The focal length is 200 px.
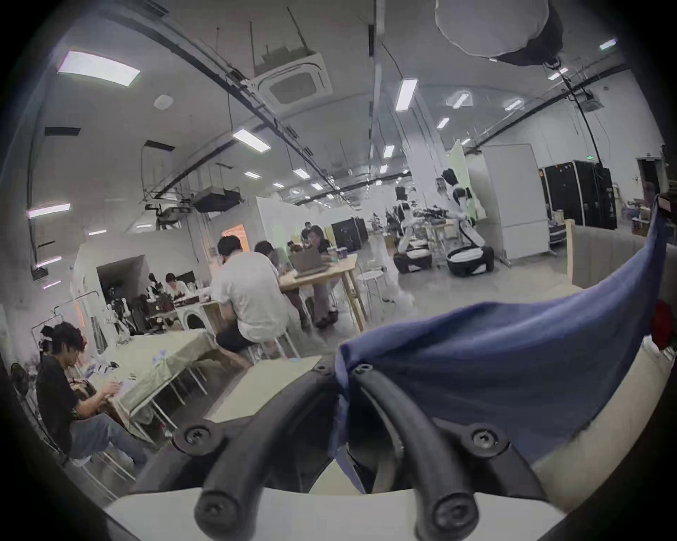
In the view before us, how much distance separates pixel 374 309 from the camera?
2501 mm

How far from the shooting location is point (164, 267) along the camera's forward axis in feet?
16.250

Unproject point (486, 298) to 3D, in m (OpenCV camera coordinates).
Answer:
(1.615, 0.300, 1.804)

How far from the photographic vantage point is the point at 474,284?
2.228m

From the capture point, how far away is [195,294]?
2.003 meters

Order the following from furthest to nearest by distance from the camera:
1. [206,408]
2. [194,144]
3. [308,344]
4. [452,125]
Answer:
[452,125] → [194,144] → [308,344] → [206,408]

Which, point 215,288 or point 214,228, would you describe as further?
point 214,228

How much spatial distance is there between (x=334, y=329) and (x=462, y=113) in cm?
817.7

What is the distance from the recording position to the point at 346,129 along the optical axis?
6036mm

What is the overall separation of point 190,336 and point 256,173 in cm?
748.8

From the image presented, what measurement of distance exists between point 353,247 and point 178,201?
6.487m

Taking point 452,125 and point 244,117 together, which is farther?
point 452,125

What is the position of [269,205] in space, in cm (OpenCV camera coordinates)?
(-256.4, -245.3, 692.1)

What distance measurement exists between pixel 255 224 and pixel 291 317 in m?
4.941

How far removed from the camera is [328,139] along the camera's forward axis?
6561 millimetres

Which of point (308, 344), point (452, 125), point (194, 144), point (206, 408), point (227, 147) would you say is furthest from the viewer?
point (452, 125)

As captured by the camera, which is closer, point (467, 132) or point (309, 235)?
point (309, 235)

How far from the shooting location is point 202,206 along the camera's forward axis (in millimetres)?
5380

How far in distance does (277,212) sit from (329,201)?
7.250 feet

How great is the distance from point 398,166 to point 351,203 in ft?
7.852

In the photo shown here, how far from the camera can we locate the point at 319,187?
7.794 m

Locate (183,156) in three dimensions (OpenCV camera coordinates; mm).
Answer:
(-5008, -3699, 4482)

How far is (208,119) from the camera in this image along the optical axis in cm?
346.7
